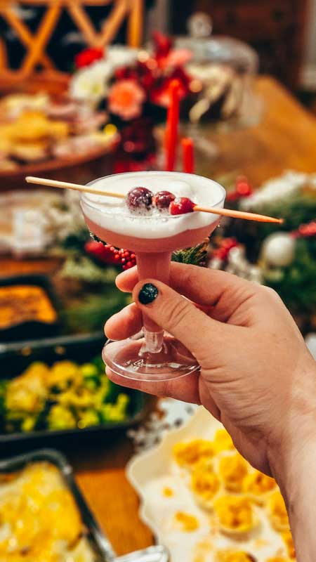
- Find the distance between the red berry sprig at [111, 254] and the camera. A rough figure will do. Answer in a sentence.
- In camera coordinates, the red berry sprig at [111, 254] has a depth of 104 centimetres.
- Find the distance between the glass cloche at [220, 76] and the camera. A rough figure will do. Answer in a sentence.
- In camera coordinates, the glass cloche at [220, 76] has a depth of 182 centimetres.
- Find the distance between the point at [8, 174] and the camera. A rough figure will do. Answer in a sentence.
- In camera coordinates, the point at [8, 174] has a depth of 147 centimetres.
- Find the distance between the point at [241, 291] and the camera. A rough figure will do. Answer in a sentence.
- In camera coordinates, the point at [241, 291] has a depth of 81 centimetres.
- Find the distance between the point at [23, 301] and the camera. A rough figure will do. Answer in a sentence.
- In camera coordinates, the point at [23, 301] has a depth of 129 centimetres.
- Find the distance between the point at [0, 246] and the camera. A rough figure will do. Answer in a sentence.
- In camera coordinates, the point at [0, 246] has a depth of 146 centimetres.
